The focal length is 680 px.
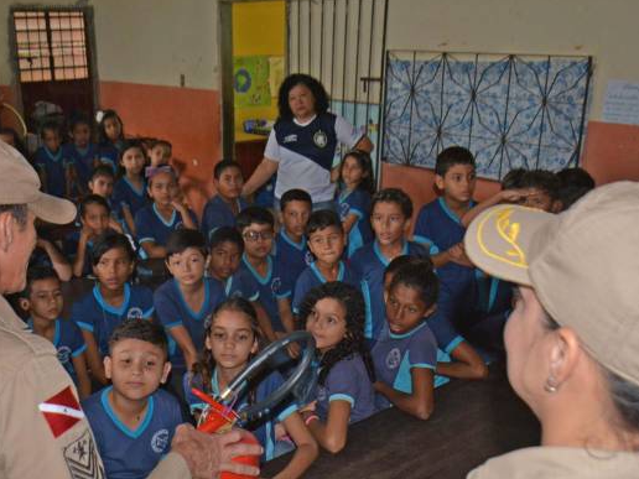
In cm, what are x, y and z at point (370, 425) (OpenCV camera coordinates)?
(16, 59, 219)

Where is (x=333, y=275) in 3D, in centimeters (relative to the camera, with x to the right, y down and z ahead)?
(7, 18, 348)

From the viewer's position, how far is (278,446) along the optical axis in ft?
7.99

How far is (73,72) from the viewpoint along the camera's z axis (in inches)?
352

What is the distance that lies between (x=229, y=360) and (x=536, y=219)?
1637 millimetres

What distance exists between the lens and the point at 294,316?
3621 millimetres

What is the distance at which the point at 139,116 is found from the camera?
815 cm

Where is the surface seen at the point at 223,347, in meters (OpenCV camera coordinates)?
(-0.35, 0.40, 2.49)

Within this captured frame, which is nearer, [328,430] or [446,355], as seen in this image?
[328,430]

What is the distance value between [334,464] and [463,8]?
4021 millimetres

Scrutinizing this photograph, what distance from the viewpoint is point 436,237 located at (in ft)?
12.9

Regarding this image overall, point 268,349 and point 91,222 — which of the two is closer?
point 268,349

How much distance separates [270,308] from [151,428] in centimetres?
161

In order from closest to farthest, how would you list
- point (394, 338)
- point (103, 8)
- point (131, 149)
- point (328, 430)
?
point (328, 430)
point (394, 338)
point (131, 149)
point (103, 8)

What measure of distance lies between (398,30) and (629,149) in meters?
1.96

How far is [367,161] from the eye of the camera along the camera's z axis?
4.68 metres

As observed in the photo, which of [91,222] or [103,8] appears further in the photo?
[103,8]

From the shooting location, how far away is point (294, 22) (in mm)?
6326

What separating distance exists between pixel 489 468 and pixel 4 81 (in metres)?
8.19

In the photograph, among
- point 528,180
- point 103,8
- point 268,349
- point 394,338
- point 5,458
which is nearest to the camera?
point 5,458

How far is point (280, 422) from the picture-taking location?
7.62 ft

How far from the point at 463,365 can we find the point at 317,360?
2.13ft

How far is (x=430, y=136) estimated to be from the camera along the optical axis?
5473 mm
